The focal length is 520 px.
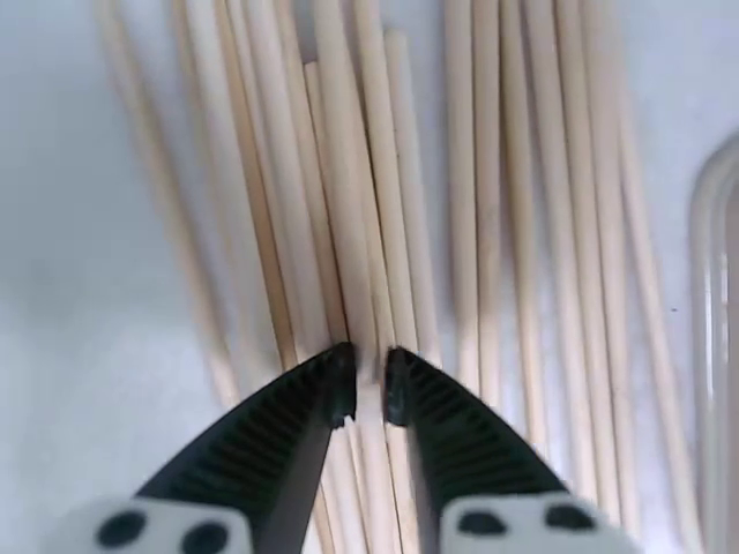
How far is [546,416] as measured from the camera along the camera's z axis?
0.498 ft

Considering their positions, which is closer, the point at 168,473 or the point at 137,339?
the point at 168,473

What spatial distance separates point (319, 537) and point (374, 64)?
0.405 feet

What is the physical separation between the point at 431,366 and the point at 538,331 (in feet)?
0.134

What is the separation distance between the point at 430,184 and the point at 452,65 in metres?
0.028

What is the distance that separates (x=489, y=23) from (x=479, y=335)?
0.078 metres

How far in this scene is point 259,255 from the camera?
0.408 feet

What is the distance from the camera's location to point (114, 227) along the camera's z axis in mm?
122

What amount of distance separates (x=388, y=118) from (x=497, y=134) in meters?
0.029

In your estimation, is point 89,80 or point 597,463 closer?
point 89,80

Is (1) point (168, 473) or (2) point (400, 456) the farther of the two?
(2) point (400, 456)

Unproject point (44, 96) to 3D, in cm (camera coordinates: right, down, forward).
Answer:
(-7.3, -3.9, 11.3)

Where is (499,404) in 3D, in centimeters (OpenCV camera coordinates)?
(3.4, 3.6, 14.9)

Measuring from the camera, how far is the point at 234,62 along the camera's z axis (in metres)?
0.112

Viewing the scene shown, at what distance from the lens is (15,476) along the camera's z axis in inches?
5.26

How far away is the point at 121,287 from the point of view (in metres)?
0.126

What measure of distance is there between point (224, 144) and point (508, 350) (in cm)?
9.2

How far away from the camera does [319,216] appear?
0.122 meters

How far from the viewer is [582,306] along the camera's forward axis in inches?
5.67

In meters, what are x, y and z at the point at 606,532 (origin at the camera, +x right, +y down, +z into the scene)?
(0.032, 0.036, 0.074)

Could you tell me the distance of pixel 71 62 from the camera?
112 mm
